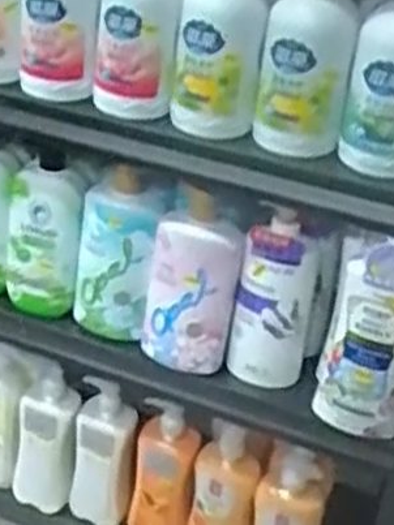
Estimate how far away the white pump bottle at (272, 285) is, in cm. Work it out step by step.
Endpoints: (290, 208), (259, 387)
Actual size ≈ 22.7 cm
Apparent size = √((290 − 259)² + (387 − 208)²) = 182 px
Focal length ≈ 920 px
Depth = focal length × actual size ÷ apparent size = 920 × 22.7 ÷ 182 = 114.7 cm
